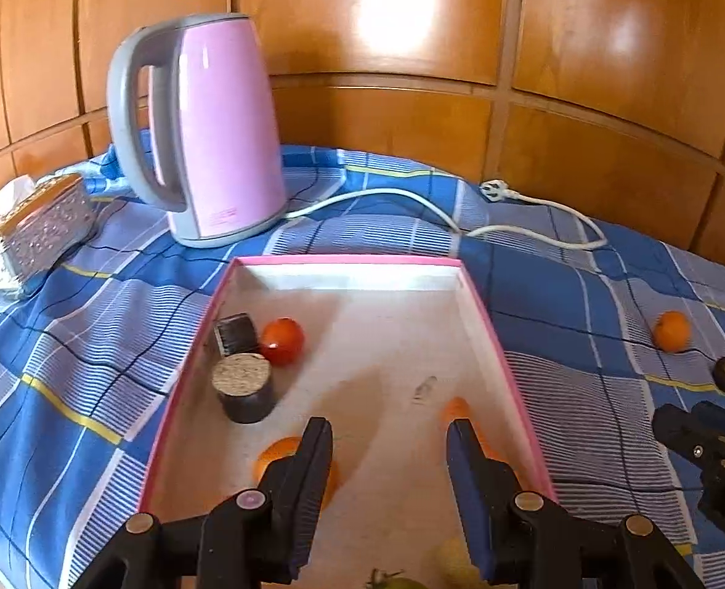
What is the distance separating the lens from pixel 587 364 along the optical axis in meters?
0.26

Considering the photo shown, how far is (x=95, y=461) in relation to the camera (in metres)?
0.17

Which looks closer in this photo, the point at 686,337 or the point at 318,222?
the point at 686,337

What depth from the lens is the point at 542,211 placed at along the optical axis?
17.57 inches

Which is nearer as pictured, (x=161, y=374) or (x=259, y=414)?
(x=259, y=414)

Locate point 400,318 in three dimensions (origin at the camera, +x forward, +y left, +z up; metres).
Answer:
(0.282, -0.028, -0.018)

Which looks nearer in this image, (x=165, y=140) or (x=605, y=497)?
(x=605, y=497)

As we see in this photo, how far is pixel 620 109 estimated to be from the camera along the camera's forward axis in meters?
0.39

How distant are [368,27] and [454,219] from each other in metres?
0.29

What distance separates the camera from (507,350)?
0.26 meters

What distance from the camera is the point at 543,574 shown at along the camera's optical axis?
48 mm

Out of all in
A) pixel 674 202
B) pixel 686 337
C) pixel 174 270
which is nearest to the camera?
pixel 686 337

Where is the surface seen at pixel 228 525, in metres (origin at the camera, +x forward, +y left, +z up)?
(0.063, 0.028, -0.046)

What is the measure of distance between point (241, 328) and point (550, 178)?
1.533ft

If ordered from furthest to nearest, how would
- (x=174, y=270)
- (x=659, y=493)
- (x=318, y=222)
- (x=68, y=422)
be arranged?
(x=318, y=222), (x=174, y=270), (x=68, y=422), (x=659, y=493)

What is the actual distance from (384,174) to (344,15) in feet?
0.79

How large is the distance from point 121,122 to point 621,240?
0.58 metres

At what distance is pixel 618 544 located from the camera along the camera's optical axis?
53 millimetres

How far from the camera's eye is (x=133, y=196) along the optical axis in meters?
0.51

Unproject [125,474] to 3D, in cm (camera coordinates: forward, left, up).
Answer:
(16.8, 13.9, -9.8)

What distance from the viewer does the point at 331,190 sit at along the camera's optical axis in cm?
49.5

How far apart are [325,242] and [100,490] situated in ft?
0.94

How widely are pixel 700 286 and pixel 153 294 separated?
65.0 centimetres
